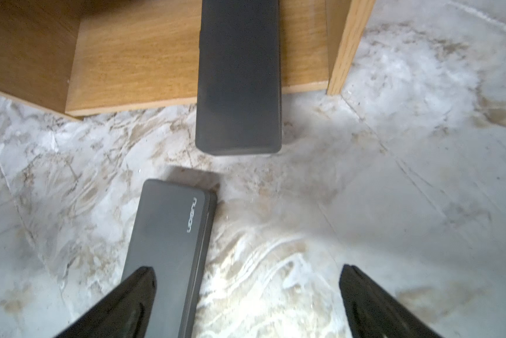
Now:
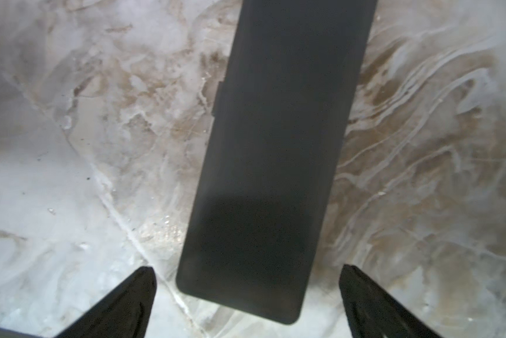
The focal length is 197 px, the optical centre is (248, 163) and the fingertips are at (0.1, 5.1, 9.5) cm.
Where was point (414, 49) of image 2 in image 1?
[250, 239]
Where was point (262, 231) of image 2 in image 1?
out of view
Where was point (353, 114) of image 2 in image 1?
[213, 286]
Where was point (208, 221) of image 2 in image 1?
out of view
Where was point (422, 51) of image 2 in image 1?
[256, 240]
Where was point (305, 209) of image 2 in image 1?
out of view
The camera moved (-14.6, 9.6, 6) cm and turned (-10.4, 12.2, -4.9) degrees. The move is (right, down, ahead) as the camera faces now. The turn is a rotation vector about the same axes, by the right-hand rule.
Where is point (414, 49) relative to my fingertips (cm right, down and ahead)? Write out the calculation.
Match in image 1: (250, 239)
Lens distortion: small
With the camera's turn undone = (250, 239) rotated by (10.4, -12.2, 4.9) degrees = (204, 200)
Disparity in x = 204 − 414 = -210 px
Pixels from centre = 204 − 248 = -44 px
Depth = (focal length × move right − pixels from centre × move ahead) ÷ disparity = (197 × (-14.6) − (-44) × 6) ÷ (-210) = (-2876.2 − (-264)) ÷ (-210) = -2612.2 ÷ (-210) = 12.4 cm
Right of the camera ≈ 10.4 cm
Down from the camera ≈ -6.6 cm
Offset = (right, down, depth) − fingertips = (10.4, -6.6, 12.4) − (0.1, 5.1, 9.5) = (10.3, -11.7, 2.9) cm
If I closed now, would that point be between the fingertips? no
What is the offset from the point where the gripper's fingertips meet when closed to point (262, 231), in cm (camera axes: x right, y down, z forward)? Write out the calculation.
Match in image 1: out of view, so can't triangulate
Estimated depth ≈ 10.2 cm
Right of the camera ≈ 0.7 cm
Down from the camera ≈ 3.3 cm
Offset = (right, down, depth) − fingertips = (0.7, 3.3, 10.2) − (0.1, 5.1, 9.5) = (0.6, -1.8, 0.7) cm
If I closed now, would that point be between the fingertips? maybe
